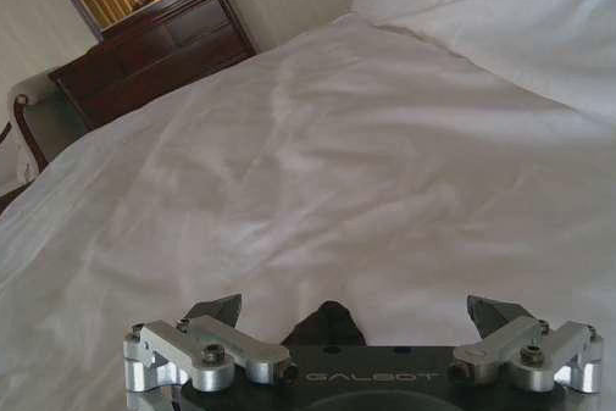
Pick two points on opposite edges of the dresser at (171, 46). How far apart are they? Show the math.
True span ~ 117.3 cm
Endpoints: (66, 96), (237, 16)
Span in the image = sqrt((237 - 66)**2 + (96 - 16)**2) = 189 px
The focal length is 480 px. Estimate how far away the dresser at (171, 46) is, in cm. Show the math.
Depth = focal length * true span / span in the image = 480 * 117.3 / 189 = 297.9 cm
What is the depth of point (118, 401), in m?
0.341
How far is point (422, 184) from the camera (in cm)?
40.9
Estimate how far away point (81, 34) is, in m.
3.206
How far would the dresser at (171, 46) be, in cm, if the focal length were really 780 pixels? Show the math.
Depth = focal length * true span / span in the image = 780 * 117.3 / 189 = 484.1 cm
